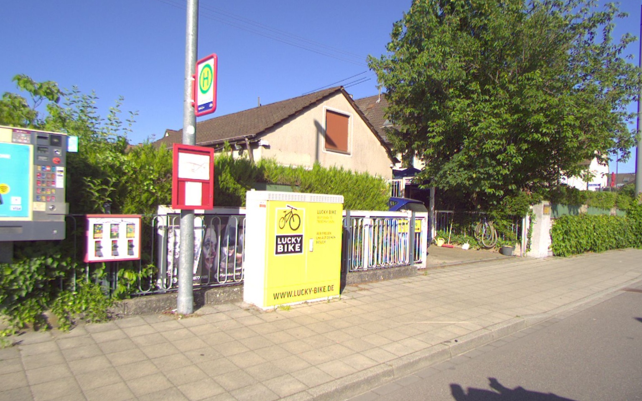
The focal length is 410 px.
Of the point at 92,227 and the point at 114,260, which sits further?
the point at 114,260

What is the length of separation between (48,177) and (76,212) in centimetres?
72

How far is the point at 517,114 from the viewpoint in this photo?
35.7 feet

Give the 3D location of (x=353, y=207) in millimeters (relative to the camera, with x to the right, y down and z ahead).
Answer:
(608, 128, 7768)

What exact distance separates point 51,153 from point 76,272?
52.0 inches

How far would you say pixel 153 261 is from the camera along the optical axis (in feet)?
17.3

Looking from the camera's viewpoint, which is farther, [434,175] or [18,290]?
[434,175]

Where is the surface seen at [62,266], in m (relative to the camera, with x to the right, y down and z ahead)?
(-2.77, 0.68, 4.36)

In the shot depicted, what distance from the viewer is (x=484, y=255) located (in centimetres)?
1196

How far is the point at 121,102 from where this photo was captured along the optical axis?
507cm

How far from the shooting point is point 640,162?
63.7 ft

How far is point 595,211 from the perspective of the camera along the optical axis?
632 inches

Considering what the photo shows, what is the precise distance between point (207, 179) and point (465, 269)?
20.6 feet

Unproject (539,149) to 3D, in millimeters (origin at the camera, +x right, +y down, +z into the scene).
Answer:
(6207, -1380, 12000)

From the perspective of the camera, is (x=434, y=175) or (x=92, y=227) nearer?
(x=92, y=227)

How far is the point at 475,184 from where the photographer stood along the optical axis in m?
12.3

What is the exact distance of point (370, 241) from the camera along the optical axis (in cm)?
778

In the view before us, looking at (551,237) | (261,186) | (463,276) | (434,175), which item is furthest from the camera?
(434,175)

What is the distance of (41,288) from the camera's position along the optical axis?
13.9 feet

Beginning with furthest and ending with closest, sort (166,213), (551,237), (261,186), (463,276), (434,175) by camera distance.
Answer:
(434,175) → (551,237) → (463,276) → (261,186) → (166,213)

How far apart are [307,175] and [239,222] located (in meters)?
1.52

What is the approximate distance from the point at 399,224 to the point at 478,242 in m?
6.50

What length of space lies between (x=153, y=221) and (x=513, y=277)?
737 cm
